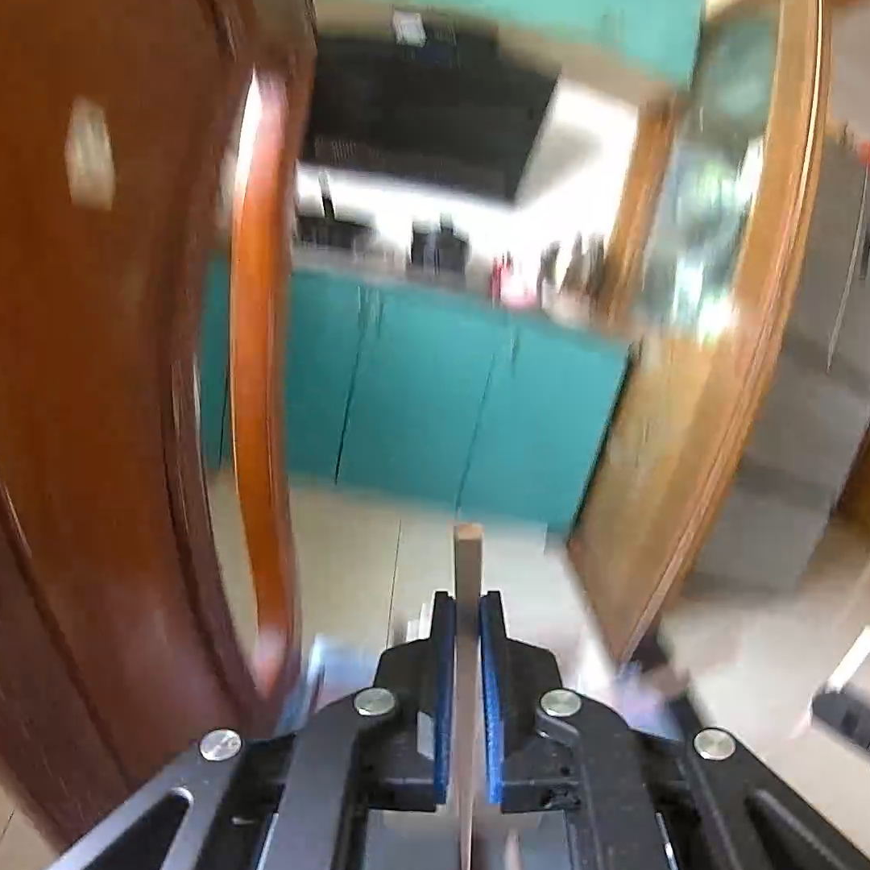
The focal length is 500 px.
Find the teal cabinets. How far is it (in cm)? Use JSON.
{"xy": [437, 425], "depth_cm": 162.1}
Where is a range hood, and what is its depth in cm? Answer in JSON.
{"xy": [429, 119], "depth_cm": 146.6}
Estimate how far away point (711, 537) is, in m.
1.672
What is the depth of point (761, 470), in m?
1.568
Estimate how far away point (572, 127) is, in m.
1.690
